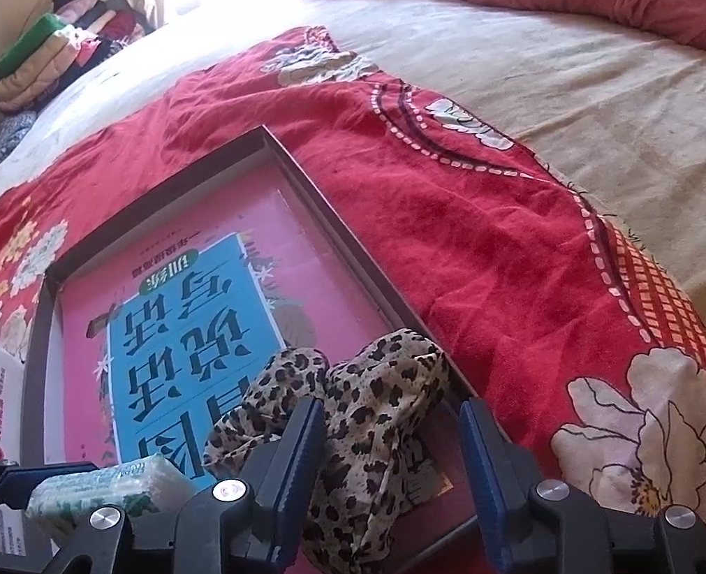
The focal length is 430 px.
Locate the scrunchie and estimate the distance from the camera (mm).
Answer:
[363, 447], 121 mm

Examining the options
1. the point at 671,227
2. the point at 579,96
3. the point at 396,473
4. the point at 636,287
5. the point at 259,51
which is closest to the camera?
the point at 396,473

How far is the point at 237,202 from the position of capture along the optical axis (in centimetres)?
30.8

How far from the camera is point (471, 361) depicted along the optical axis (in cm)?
17.0

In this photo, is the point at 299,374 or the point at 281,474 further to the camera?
the point at 299,374

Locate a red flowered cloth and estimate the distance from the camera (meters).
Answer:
[475,238], 0.214 meters

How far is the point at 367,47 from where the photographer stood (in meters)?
0.476

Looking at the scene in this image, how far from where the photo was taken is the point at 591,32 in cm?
35.8

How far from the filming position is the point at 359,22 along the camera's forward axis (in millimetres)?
568

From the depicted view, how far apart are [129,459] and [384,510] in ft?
0.525

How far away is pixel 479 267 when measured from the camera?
208 mm

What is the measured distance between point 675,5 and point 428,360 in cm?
47.6

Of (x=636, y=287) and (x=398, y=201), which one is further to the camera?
(x=398, y=201)

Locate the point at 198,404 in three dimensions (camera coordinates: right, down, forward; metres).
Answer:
(-0.079, 0.059, 0.204)

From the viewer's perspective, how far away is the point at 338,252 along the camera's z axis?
242mm

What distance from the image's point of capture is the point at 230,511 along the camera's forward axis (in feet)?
0.235

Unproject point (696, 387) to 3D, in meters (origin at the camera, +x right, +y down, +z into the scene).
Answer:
(0.137, 0.040, 0.129)

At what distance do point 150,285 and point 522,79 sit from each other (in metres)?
0.335

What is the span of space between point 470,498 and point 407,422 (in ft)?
0.146

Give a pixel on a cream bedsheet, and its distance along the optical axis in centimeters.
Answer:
(684, 112), 23.8 centimeters
